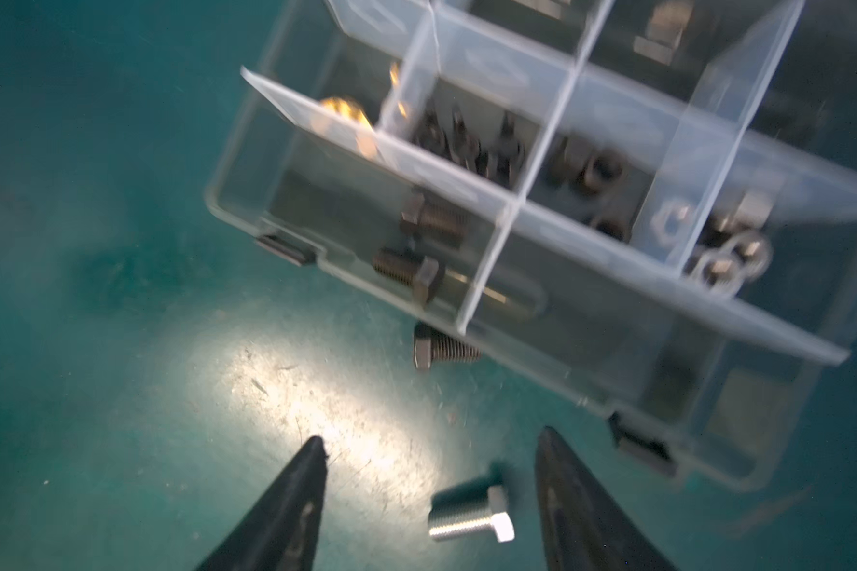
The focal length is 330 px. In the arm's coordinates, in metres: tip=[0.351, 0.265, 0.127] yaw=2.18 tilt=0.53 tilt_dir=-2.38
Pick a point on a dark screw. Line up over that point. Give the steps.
Dark screw: pixel (442, 347)
Where the gripper would land: (438, 378)
Gap right in the picture ≈ 0.003 m
Gap up in the picture ≈ 0.020 m
Picture right, in the arm's axes = (cos(yaw), sin(yaw)) = (cos(2.18), sin(2.18)) = (-0.572, 0.820)
Picture up, in the arm's axes = (-sin(yaw), cos(yaw)) = (-0.820, -0.572)
Move = gap right × picture right + gap up × picture up = 0.003 × (-0.572, 0.820) + 0.020 × (-0.820, -0.572) = (-0.018, -0.009) m
New position = tip + move = (0.351, 0.265) + (-0.018, -0.009) = (0.333, 0.256) m
Length of the move = √((-0.018)² + (-0.009)²) = 0.02012 m
Lined up before moving (within 0.02 m)? 0.02012 ≥ 0.02, so no
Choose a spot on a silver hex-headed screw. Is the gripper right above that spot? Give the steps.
Silver hex-headed screw: pixel (469, 516)
Where the gripper would land: (438, 378)
Gap right in the picture ≈ 0.019 m
Gap up in the picture ≈ -0.072 m
Picture right, in the arm's axes = (cos(yaw), sin(yaw)) = (cos(2.18), sin(2.18)) = (-0.572, 0.820)
Picture up, in the arm's axes = (-sin(yaw), cos(yaw)) = (-0.820, -0.572)
Move = gap right × picture right + gap up × picture up = 0.019 × (-0.572, 0.820) + (-0.072) × (-0.820, -0.572) = (0.048, 0.057) m
New position = tip + move = (0.351, 0.265) + (0.048, 0.057) = (0.399, 0.322) m
Length of the move = √(0.048² + 0.057²) = 0.075 m
Lined up (within 0.02 m)? 0.075 ≥ 0.02, so no
